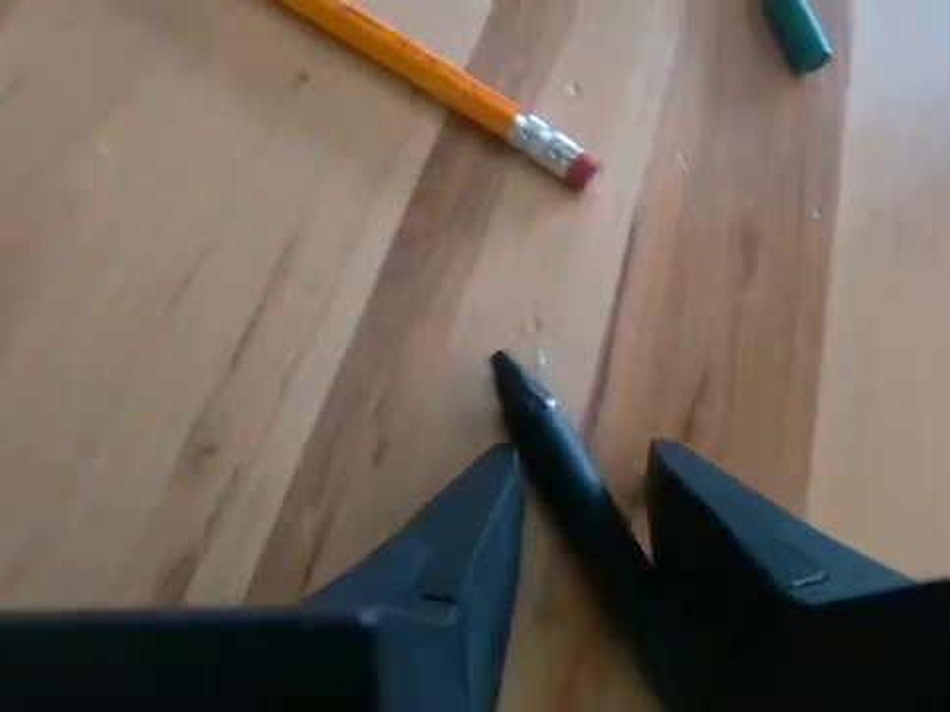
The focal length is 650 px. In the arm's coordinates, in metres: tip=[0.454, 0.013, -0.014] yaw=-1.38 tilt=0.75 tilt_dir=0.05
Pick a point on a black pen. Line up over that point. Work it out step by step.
Black pen: at (545, 445)
Spot straight below the gripper: (577, 467)
Offset right in the image ~ -0.008 m
Offset up in the image ~ -0.001 m
Image right, in the arm's axes = (cos(yaw), sin(yaw)) = (cos(-1.38), sin(-1.38)) = (0.190, -0.982)
Image up, in the arm's axes = (-sin(yaw), cos(yaw)) = (0.982, 0.190)
Move = offset right * image right + offset up * image up = -0.008 * (0.190, -0.982) + (-0.001) * (0.982, 0.190) = (-0.003, 0.008) m
Goal = tip + move = (0.454, 0.013) + (-0.003, 0.008) = (0.451, 0.021) m
Distance to move = sqrt((-0.003)**2 + 0.008**2) = 0.009 m
Lined up before moving (within 0.02 m)? 0.009 < 0.02, so yes
